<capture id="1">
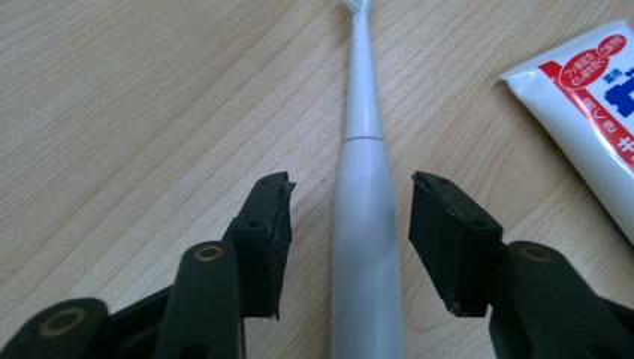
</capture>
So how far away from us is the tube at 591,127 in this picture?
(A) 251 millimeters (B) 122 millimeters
(B) 122 millimeters
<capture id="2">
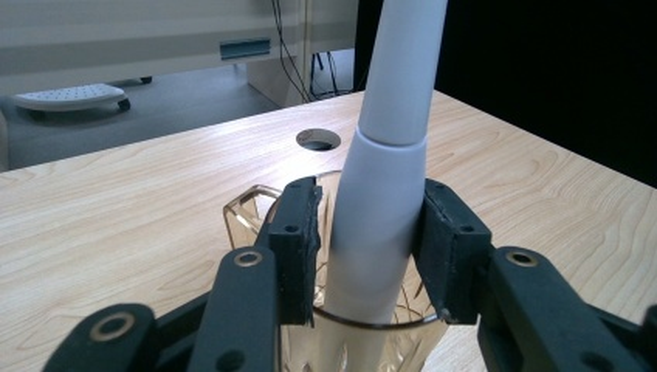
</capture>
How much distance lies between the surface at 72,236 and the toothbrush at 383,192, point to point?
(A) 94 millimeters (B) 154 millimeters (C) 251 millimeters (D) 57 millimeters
(C) 251 millimeters
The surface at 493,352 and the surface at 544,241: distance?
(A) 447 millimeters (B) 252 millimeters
(B) 252 millimeters
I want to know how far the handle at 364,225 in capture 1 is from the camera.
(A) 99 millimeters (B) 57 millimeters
(A) 99 millimeters
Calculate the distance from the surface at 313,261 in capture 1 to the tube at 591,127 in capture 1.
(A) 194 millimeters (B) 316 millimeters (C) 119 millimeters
(C) 119 millimeters
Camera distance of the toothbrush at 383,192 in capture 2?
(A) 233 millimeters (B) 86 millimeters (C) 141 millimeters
(B) 86 millimeters
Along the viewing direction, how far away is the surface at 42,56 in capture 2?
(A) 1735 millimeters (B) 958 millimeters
(B) 958 millimeters
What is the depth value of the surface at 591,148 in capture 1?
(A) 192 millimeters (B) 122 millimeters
(B) 122 millimeters
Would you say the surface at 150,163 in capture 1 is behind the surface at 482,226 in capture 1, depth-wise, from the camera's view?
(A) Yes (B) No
(A) Yes
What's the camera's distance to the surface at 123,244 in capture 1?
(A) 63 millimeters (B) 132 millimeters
(B) 132 millimeters
